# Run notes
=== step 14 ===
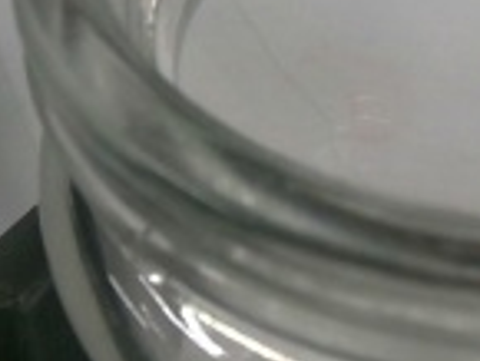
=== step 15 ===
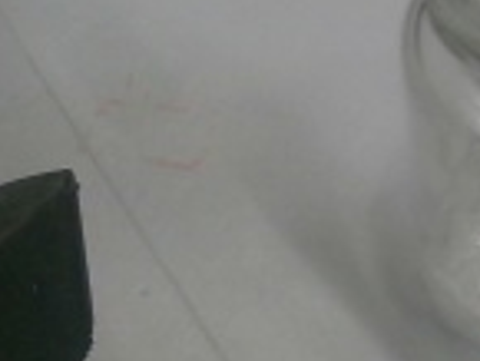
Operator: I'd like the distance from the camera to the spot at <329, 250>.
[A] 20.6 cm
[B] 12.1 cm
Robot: [A] 20.6 cm
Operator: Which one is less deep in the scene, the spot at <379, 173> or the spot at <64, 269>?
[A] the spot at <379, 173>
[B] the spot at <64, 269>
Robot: [B] the spot at <64, 269>
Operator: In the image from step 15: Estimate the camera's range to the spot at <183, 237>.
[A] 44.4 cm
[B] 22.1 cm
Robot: [B] 22.1 cm
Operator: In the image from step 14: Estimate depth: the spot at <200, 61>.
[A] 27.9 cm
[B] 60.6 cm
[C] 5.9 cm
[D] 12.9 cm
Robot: [A] 27.9 cm
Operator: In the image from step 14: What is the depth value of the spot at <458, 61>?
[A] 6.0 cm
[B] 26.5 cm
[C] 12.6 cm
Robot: [B] 26.5 cm
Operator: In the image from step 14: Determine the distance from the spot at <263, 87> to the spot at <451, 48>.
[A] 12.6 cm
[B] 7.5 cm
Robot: [B] 7.5 cm
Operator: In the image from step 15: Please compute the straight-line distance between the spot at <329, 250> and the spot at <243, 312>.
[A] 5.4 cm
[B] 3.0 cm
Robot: [B] 3.0 cm
